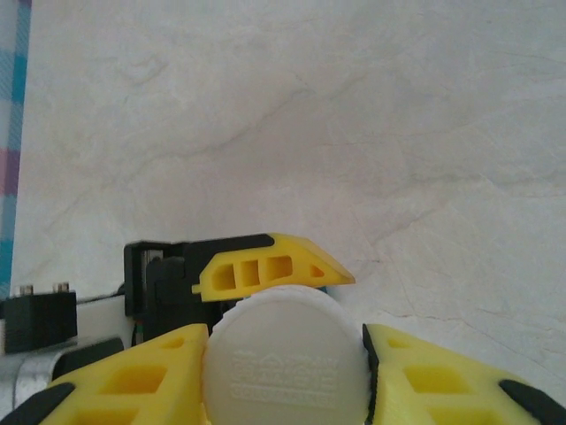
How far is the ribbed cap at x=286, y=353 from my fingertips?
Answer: 0.6 inches
